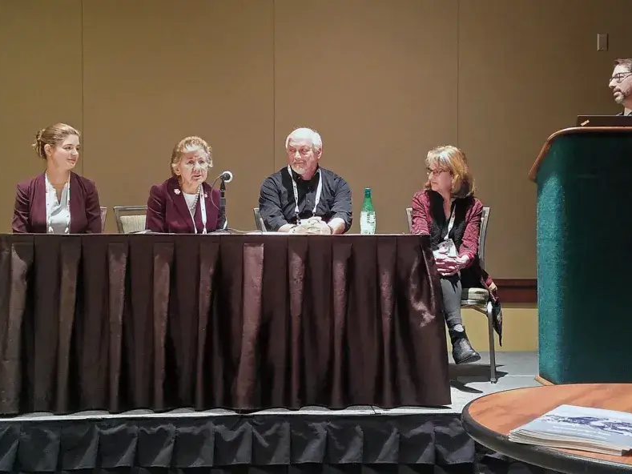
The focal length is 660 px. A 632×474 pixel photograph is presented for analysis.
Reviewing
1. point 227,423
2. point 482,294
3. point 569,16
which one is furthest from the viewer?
point 569,16

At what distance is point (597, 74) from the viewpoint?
472 cm

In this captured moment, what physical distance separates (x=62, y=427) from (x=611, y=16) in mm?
4442

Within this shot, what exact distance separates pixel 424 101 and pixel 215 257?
2738 mm

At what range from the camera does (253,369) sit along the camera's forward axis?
8.17 ft

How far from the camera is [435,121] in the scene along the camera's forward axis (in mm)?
4792

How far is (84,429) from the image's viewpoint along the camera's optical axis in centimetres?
237

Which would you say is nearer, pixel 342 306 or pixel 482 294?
pixel 342 306

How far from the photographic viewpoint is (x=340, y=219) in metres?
3.23

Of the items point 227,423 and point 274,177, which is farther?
point 274,177

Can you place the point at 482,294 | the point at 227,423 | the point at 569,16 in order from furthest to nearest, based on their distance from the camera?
the point at 569,16 > the point at 482,294 > the point at 227,423

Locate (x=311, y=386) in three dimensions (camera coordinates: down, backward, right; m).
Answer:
(0.58, -2.55, -0.02)

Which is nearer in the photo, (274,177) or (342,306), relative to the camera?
(342,306)

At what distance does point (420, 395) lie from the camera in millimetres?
2534

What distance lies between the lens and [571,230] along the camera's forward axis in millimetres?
2562

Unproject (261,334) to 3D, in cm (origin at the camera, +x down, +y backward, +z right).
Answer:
(38, -256, -21)

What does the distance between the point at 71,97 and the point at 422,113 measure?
251cm

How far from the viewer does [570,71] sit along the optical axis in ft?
15.5

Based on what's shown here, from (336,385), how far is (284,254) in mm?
541

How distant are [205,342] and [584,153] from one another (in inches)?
64.0

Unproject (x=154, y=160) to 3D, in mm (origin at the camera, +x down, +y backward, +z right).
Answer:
(-549, -4780, -1159)

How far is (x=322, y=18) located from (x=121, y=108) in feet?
5.20

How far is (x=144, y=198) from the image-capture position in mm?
4783
